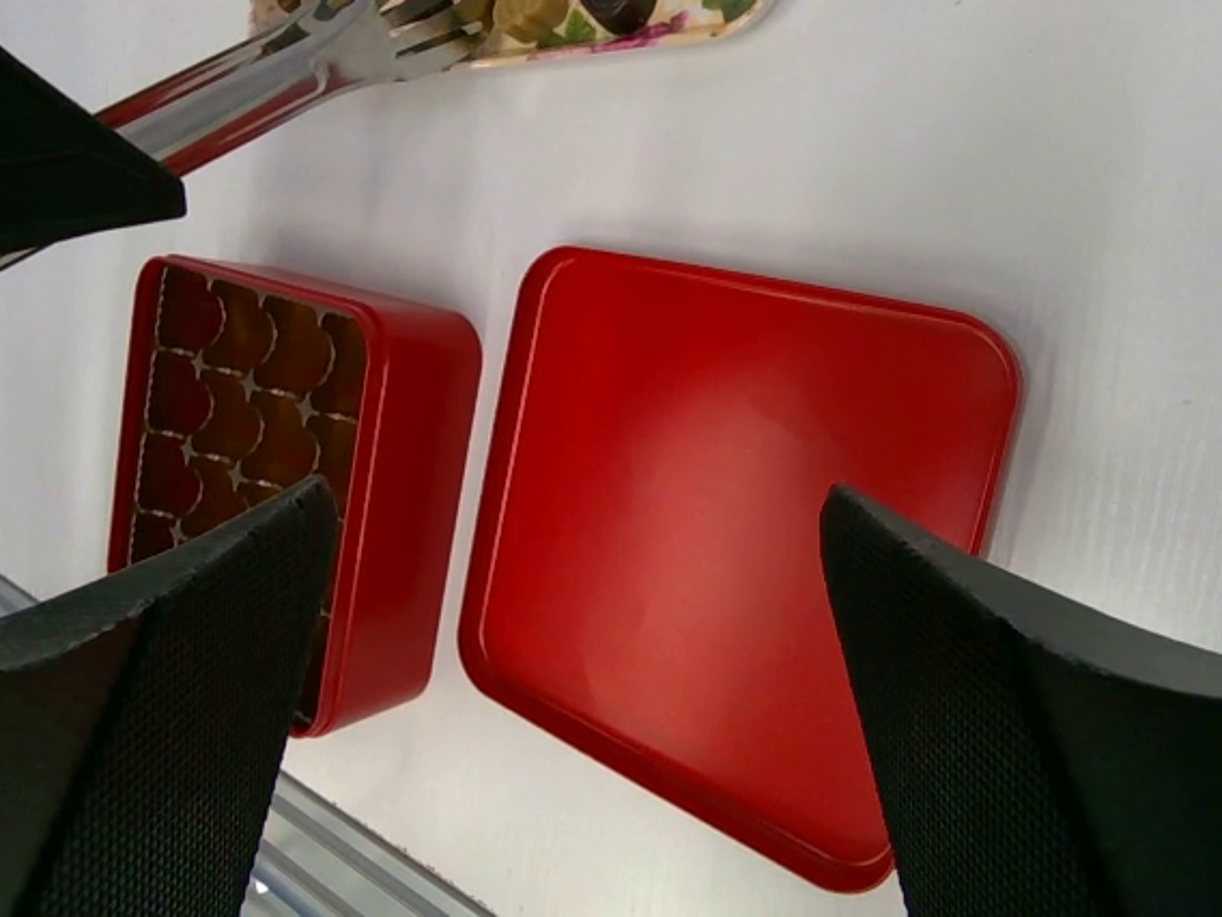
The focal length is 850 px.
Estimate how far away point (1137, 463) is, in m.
0.225
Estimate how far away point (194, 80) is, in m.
0.273
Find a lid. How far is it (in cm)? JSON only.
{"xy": [739, 532], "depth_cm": 29.2}
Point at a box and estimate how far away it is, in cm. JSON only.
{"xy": [405, 468], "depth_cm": 33.6}
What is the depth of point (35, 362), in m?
0.620
